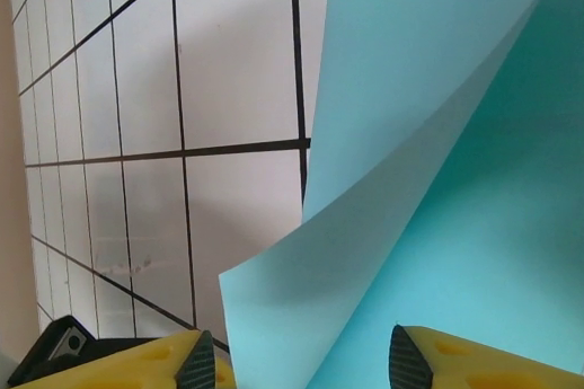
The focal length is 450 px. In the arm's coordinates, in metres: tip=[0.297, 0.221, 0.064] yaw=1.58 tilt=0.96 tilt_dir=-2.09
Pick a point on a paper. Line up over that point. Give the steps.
Paper: at (474, 249)
Spot straight below the gripper: (446, 301)
Offset right in the image ≈ 0.008 m
Offset up in the image ≈ 0.016 m
Image right, in the arm's axes = (cos(yaw), sin(yaw)) = (cos(1.58), sin(1.58)) = (-0.009, 1.000)
Image up, in the arm's axes = (-sin(yaw), cos(yaw)) = (-1.000, -0.009)
Move = offset right × image right + offset up × image up = 0.008 × (-0.009, 1.000) + 0.016 × (-1.000, -0.009) = (-0.016, 0.008) m
Target = tip + move = (0.297, 0.221) + (-0.016, 0.008) = (0.281, 0.229) m
Distance to move = √((-0.016)² + 0.008²) = 0.018 m
Lined up before moving (within 0.02 m)? 0.018 < 0.02, so yes
